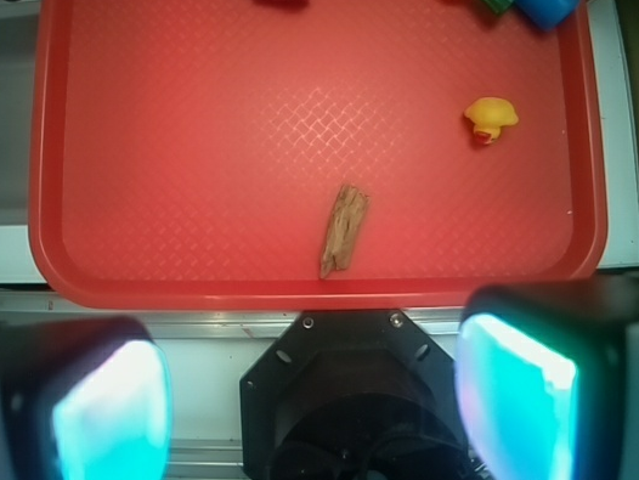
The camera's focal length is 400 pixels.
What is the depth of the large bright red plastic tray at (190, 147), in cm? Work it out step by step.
Actual size ~ 40.9 cm
Edge pixels: (34, 108), (598, 108)
Size in the image = 598 - 34 = 564 px
Distance = focal length * actual size / size in the image = 400 * 40.9 / 564 = 29.0 cm
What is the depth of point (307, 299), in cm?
26.6
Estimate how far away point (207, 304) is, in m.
0.267
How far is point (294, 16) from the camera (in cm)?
29.8
